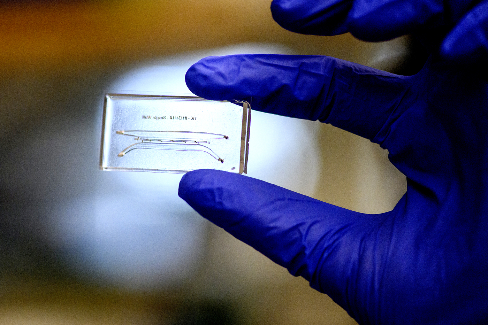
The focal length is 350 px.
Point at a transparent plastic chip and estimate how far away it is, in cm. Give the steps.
Position in the image: (173, 133)
Edge pixels: (103, 131), (248, 136)
Apparent span = sqrt((248 - 103)**2 + (136 - 131)**2) = 145 px
Real span ~ 5.0 cm
Distance = focal length * real span / apparent span = 350 * 5.0 / 145 = 12.1 cm
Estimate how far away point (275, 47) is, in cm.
14.7
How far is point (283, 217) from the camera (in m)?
0.106
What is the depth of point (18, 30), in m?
0.157
